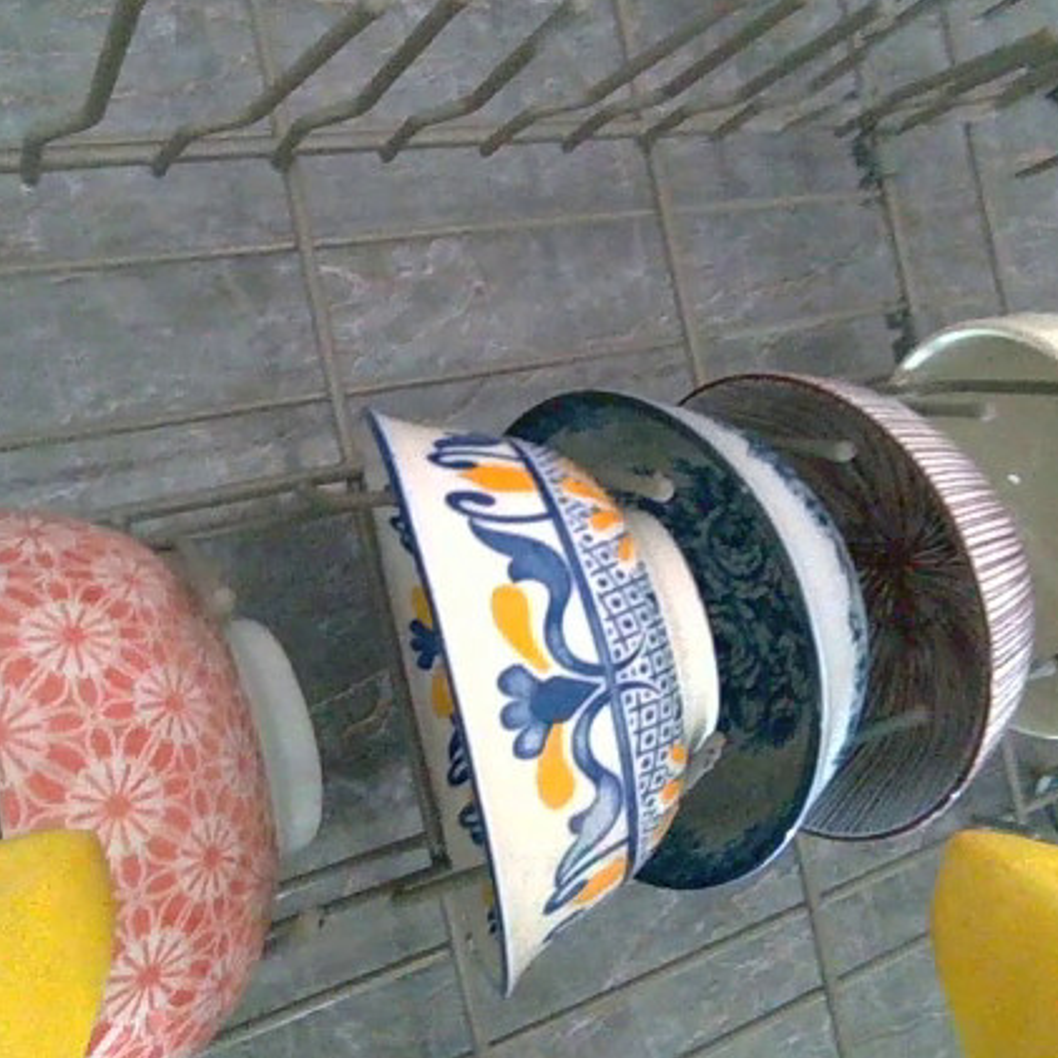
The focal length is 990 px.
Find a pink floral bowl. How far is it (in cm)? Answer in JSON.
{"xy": [106, 694], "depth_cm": 14.4}
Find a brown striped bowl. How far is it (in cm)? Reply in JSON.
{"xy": [933, 544], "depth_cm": 19.4}
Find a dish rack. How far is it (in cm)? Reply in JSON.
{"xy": [805, 900], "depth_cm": 33.0}
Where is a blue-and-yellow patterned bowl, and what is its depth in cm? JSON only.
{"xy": [544, 604], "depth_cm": 16.3}
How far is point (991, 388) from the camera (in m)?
0.262
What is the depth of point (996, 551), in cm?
19.4
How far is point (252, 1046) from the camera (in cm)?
25.9
